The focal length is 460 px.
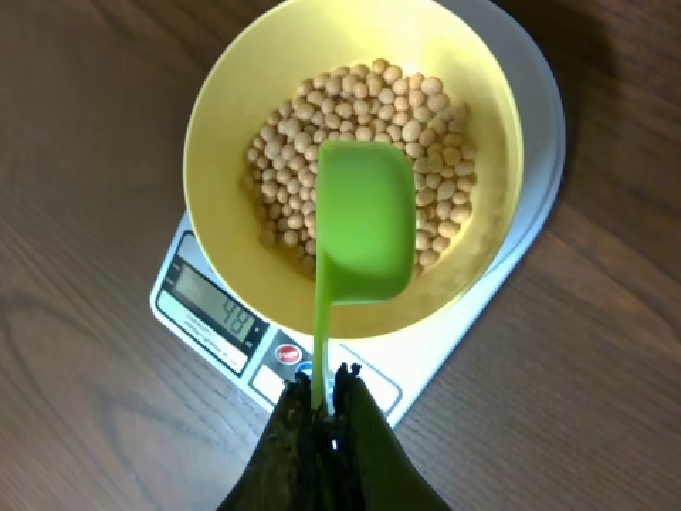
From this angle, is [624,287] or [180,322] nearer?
[624,287]

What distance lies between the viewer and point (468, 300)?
20.3 centimetres

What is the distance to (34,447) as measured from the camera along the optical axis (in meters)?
0.32

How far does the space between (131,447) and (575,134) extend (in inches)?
12.32

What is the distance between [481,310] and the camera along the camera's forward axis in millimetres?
205

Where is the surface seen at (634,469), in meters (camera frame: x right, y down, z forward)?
(0.130, 0.095, 0.211)

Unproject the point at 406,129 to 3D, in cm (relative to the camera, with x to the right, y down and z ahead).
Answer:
(2.5, -4.9, 18.1)

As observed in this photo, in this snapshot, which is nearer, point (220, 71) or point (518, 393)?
point (220, 71)

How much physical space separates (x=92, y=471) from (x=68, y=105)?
24.8cm

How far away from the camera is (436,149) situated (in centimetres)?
17.9

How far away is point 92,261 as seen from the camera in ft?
0.96

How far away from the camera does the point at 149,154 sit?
0.27 m

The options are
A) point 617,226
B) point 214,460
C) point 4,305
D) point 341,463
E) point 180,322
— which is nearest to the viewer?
point 341,463

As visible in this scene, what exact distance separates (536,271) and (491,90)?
101 millimetres

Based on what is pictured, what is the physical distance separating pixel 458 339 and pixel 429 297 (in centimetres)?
5.7

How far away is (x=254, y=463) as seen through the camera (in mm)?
67

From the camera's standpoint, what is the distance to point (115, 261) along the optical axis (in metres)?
0.29

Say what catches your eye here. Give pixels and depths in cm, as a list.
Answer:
- green scoop [362,219]: 10.7 cm
